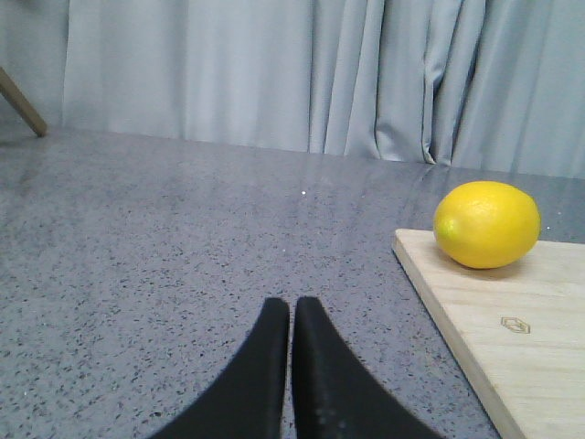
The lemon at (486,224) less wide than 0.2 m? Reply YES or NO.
YES
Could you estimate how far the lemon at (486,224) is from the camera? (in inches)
12.2 in.
